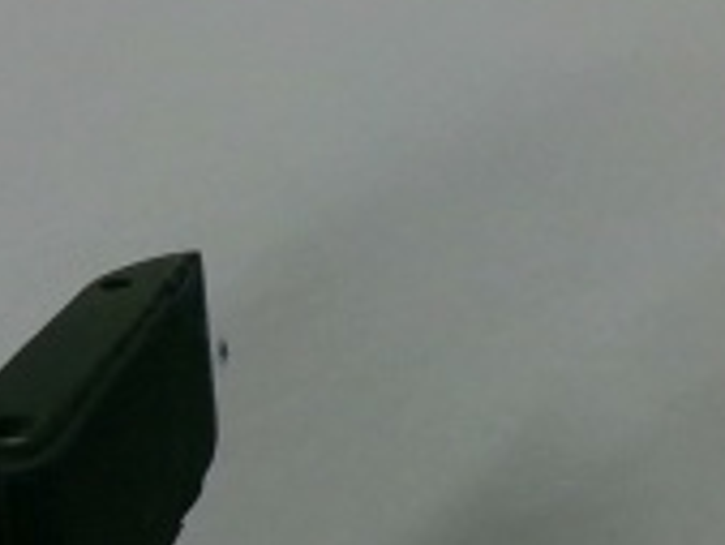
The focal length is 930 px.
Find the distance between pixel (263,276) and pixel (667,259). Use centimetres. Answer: approx. 7.2 cm
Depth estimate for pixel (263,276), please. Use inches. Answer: approx. 6.8 in
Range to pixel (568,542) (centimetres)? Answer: approx. 13.7 cm
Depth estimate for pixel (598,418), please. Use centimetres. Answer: approx. 14.6 cm
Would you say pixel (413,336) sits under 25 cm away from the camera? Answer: yes
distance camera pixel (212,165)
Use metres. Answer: approx. 0.187 m
